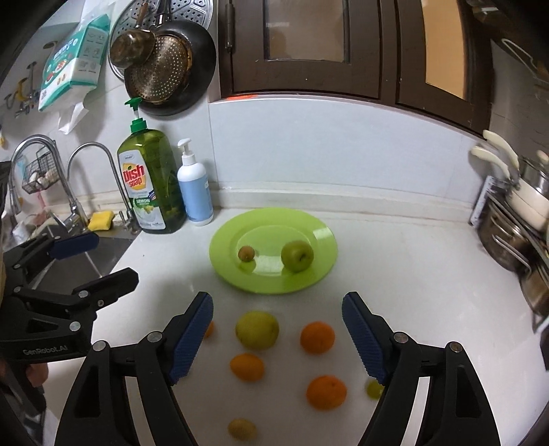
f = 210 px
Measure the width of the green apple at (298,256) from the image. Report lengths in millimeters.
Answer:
The green apple at (298,256): about 50 mm.
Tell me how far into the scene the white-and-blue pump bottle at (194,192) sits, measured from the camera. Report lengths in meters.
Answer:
0.390 m from the camera.
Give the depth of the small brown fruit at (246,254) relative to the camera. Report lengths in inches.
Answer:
13.4 in.
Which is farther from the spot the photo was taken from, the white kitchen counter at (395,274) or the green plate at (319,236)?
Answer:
My answer is the green plate.
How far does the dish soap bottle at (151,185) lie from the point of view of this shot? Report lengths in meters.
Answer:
That's 0.347 m.
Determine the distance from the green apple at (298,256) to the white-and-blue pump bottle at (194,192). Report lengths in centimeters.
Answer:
About 24.0 cm, straight-line.
